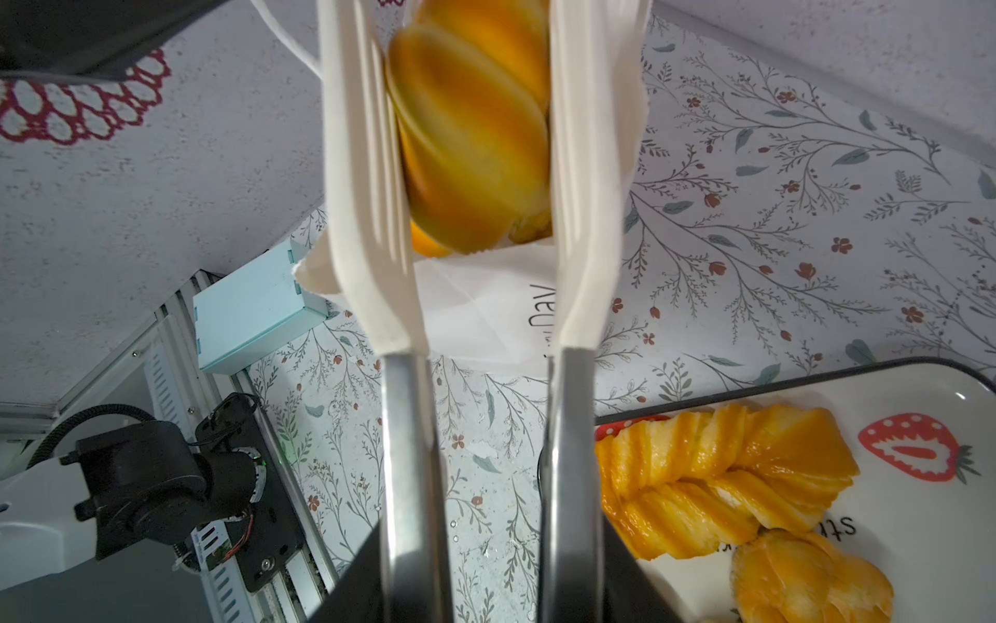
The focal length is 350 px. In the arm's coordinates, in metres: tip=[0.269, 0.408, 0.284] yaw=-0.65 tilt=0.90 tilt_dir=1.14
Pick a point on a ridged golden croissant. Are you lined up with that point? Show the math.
Ridged golden croissant: at (703, 476)
Where the gripper would land if lowered straight down: (490, 501)
Offset right in the image ≈ 0.112 m
Offset up in the image ≈ -0.003 m
Image right, in the arm's axes = (cos(yaw), sin(yaw)) = (cos(-0.65), sin(-0.65)) = (0.796, -0.605)
Image up, in the arm's axes = (-sin(yaw), cos(yaw)) = (0.605, 0.796)
Move = offset right * image right + offset up * image up = 0.112 * (0.796, -0.605) + (-0.003) * (0.605, 0.796) = (0.087, -0.070) m
New position = tip + move = (0.269, 0.408) + (0.087, -0.070) = (0.356, 0.338) m
Length of the move = sqrt(0.087^2 + (-0.070)^2) = 0.112 m
Lined up (within 0.02 m)? 0.112 >= 0.02, so no
